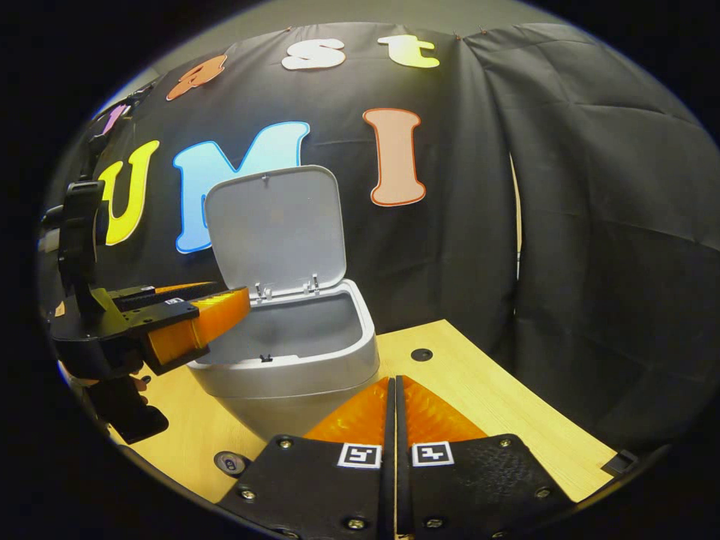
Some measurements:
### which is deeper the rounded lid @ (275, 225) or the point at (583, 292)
point at (583, 292)

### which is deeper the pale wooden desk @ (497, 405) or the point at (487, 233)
point at (487, 233)

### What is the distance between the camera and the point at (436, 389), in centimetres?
40.4

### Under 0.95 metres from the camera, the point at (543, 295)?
yep

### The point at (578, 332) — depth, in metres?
0.392

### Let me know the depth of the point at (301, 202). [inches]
11.4

